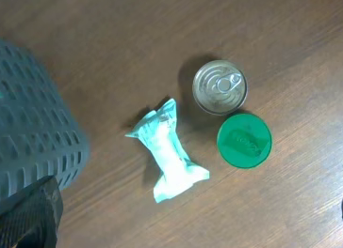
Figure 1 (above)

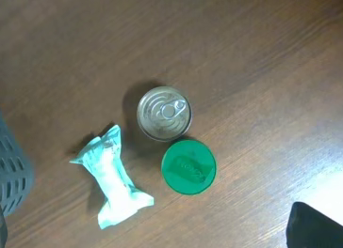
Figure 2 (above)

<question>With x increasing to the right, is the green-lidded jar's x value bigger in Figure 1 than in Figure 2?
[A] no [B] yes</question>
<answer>[B]</answer>
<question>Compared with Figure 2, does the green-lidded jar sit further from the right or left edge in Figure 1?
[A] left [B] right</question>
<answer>[A]</answer>
